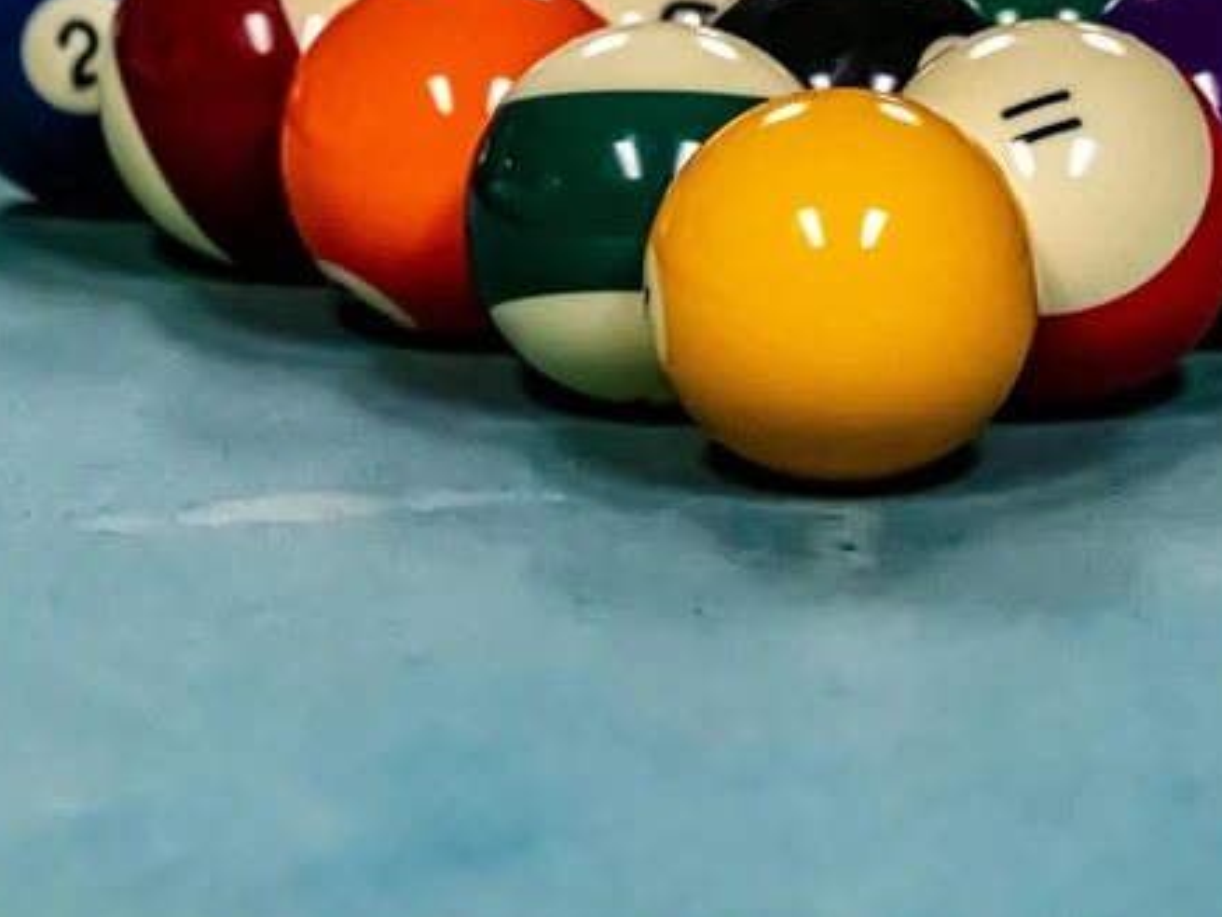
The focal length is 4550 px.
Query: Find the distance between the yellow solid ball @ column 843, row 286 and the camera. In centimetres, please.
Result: 62.1 centimetres
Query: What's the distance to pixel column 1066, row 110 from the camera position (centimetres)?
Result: 66.0 centimetres
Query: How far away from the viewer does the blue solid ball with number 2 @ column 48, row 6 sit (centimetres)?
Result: 76.5 centimetres
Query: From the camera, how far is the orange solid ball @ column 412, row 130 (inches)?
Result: 27.1 inches
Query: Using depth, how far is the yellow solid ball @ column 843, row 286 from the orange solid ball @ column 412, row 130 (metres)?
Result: 0.096 metres
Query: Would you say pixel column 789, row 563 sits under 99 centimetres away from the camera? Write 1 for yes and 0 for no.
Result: 1
